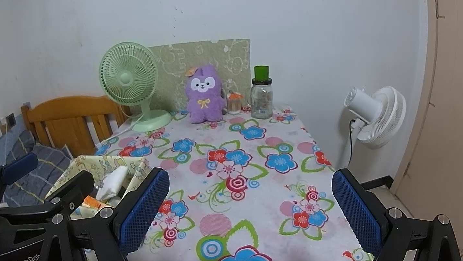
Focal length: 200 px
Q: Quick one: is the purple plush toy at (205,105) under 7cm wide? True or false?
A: False.
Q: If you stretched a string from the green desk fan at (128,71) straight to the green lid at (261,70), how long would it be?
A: 43.9cm.
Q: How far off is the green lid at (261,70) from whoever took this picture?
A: 66.9cm.
